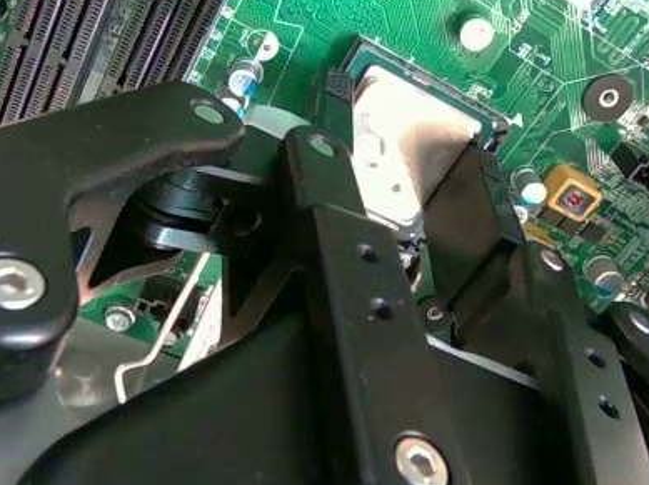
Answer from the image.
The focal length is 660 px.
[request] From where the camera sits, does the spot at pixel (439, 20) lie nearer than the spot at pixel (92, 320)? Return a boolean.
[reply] true
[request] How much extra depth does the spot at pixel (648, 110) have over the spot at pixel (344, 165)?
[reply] 42 mm, approximately.
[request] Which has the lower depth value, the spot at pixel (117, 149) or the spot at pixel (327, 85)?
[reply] The spot at pixel (117, 149).
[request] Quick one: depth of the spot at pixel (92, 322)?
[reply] That's 204 mm.
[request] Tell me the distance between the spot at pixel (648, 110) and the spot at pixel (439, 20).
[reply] Somewhere around 56 mm.
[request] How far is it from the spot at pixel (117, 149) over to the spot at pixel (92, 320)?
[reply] About 126 mm.
